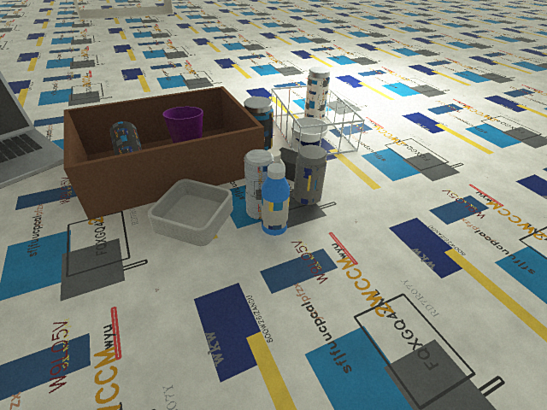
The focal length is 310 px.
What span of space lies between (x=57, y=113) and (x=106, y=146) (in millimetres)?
326

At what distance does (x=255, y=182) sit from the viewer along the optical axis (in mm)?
566

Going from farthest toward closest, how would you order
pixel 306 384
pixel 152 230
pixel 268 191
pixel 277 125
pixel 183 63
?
pixel 183 63 > pixel 277 125 > pixel 152 230 > pixel 268 191 > pixel 306 384

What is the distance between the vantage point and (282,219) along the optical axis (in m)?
0.57

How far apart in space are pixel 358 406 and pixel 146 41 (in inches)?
71.26

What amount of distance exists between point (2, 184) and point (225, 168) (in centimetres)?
48.1

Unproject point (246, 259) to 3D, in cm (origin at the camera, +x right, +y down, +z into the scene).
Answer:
(-4.7, 9.5, 55.2)

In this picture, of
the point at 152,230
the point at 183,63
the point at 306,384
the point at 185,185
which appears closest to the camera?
the point at 306,384

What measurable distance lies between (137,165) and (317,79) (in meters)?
0.53

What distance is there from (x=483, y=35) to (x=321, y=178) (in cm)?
199.2

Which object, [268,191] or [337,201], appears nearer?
[268,191]

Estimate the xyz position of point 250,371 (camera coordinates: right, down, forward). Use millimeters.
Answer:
(-30, 218, 410)

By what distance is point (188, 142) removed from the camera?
0.62 meters

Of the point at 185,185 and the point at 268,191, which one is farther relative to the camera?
the point at 185,185

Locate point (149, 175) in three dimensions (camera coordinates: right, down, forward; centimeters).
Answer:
(-24.3, -5.8, 62.0)

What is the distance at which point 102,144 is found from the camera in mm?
788

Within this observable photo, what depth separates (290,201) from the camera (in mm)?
675

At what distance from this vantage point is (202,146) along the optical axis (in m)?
0.64

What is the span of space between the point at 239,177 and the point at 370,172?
317 millimetres

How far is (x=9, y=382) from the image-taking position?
394 mm

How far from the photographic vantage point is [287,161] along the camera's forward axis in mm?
709

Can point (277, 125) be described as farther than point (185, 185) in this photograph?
Yes

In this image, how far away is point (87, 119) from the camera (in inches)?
29.09
